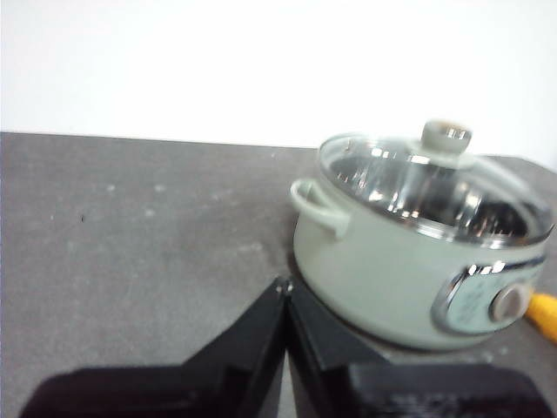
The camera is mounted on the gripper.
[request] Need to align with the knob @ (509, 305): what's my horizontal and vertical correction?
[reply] right: 19.1 centimeters, down: 12.3 centimeters
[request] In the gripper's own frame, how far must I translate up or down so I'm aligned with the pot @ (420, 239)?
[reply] down: 6.3 centimeters
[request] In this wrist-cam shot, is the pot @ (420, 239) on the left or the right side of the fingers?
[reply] right
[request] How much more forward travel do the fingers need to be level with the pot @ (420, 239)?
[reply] 17.8 centimeters
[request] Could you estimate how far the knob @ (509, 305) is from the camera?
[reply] 33.8 centimeters
